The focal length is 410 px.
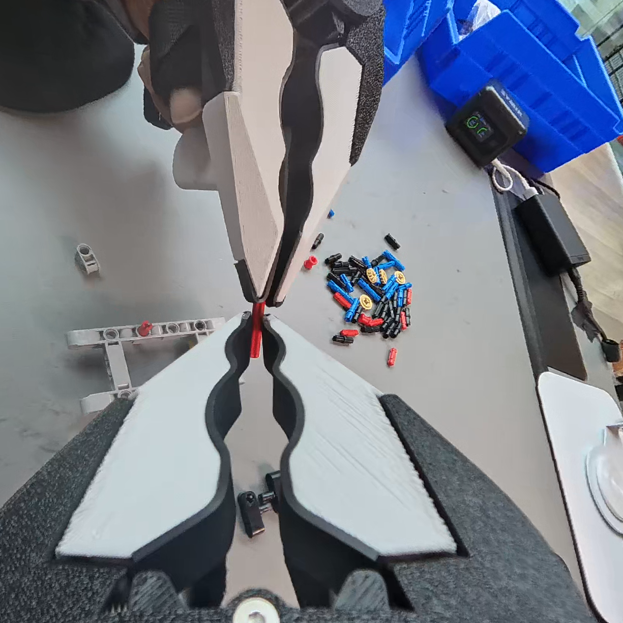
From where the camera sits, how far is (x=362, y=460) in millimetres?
78

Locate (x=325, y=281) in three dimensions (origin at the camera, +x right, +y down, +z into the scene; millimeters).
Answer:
(8, -20, 323)

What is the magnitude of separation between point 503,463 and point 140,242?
0.337 meters

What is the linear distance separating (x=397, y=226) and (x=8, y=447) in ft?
1.169

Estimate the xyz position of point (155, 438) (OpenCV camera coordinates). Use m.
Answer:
(-0.032, 0.026, 0.078)

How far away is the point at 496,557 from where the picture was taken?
0.063 meters

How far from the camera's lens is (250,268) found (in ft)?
0.470

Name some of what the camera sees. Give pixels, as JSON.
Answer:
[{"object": "short red axle", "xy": [256, 335]}]

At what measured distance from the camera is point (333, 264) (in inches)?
13.06

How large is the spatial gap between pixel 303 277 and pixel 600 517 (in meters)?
0.367

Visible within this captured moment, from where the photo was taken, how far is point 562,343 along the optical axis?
0.517 metres

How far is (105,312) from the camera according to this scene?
0.209 meters

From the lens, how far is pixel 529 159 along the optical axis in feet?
2.289

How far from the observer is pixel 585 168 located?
368.6 centimetres
